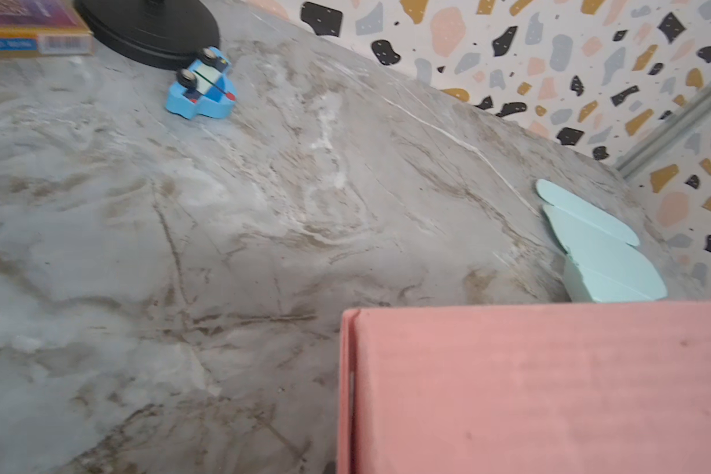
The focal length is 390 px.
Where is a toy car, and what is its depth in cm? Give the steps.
Pixel: (200, 93)
Opposite edges: (174, 83), (231, 82)
Size in the image = √((231 − 174)² + (83 − 82)²) = 57 px
Physical size ≈ 4.7 cm
Distance = focal length × physical size ÷ size in the image = 390 × 4.7 ÷ 57 = 32.2 cm
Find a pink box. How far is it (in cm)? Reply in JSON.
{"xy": [629, 446], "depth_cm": 5.7}
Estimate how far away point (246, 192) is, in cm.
29.6
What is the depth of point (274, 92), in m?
0.380
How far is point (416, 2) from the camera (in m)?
0.514
